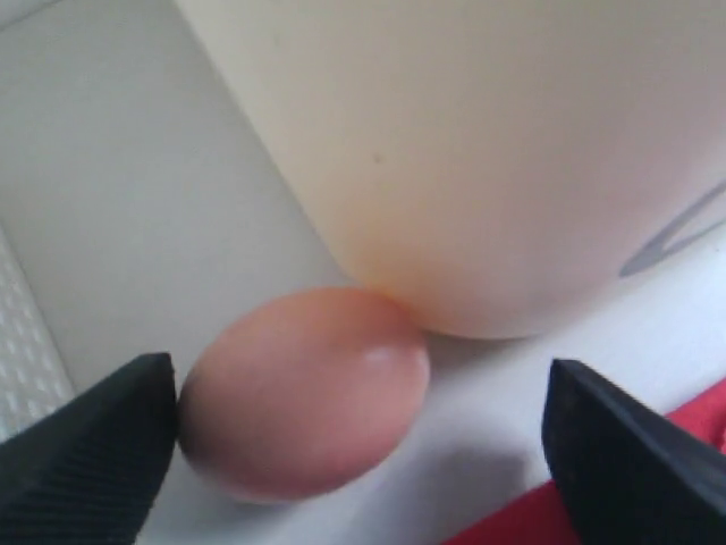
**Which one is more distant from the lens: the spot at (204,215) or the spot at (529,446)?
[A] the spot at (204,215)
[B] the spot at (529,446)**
[A]

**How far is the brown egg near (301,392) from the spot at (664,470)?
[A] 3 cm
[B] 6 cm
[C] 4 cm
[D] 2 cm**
[B]

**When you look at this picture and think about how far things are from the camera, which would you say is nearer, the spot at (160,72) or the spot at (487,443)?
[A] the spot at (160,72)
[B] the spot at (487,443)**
[B]

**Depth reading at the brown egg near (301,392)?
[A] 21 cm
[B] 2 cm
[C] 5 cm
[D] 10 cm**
[D]

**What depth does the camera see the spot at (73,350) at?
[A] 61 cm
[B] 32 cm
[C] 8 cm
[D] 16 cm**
[D]

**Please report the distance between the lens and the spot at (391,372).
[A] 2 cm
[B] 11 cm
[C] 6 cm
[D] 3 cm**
[B]

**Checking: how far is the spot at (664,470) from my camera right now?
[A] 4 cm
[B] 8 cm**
[B]

